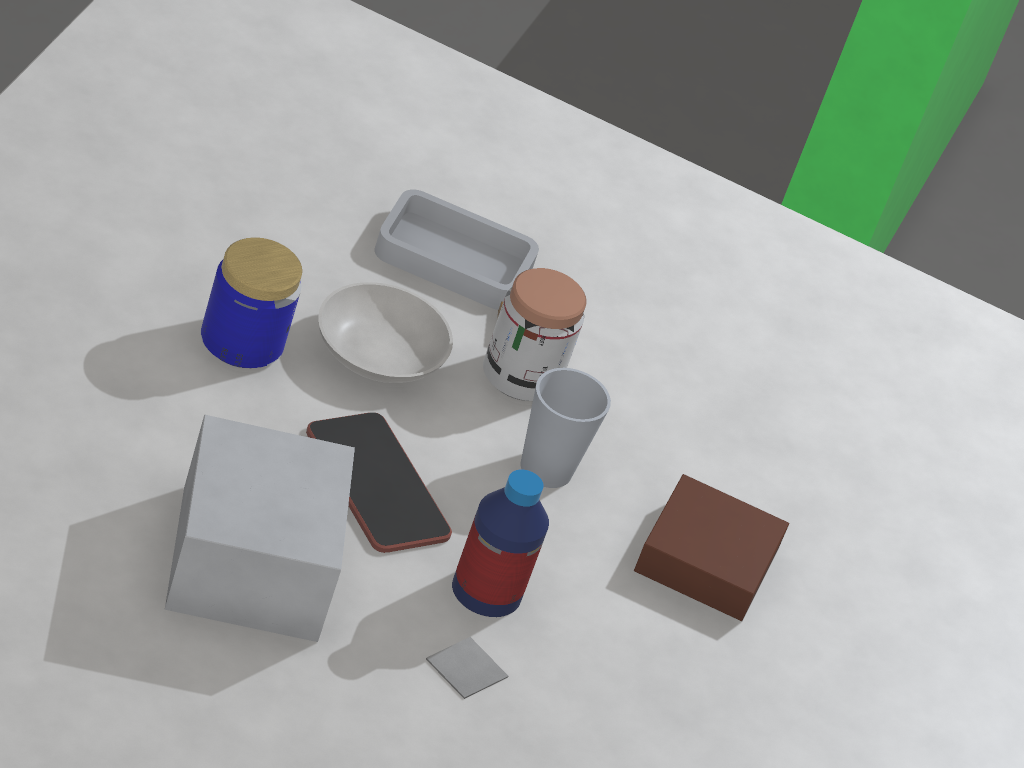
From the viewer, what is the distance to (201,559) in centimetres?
301.6

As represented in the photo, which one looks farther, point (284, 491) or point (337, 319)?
point (337, 319)

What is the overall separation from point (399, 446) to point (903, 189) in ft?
6.210

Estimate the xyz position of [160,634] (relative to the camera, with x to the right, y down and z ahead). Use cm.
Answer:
(-28.5, 20.3, 303.5)

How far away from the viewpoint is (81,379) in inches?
127.18

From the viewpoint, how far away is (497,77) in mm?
3698

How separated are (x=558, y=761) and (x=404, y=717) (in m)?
0.130

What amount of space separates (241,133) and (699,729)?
2.580 ft

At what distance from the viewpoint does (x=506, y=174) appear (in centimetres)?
358.9

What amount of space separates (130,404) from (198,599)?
0.815 ft

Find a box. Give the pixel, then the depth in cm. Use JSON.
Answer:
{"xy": [711, 547], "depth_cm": 322.6}

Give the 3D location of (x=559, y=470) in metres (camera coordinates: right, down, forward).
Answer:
(0.041, 0.075, 3.264)

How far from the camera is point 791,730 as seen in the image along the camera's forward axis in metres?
3.139

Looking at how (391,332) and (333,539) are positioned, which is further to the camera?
(391,332)

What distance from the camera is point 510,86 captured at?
3.693 metres

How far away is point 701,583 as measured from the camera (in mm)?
3211

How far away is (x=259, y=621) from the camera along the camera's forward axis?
120.46 inches

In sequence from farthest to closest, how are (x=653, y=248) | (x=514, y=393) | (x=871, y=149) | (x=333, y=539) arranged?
(x=871, y=149)
(x=653, y=248)
(x=514, y=393)
(x=333, y=539)
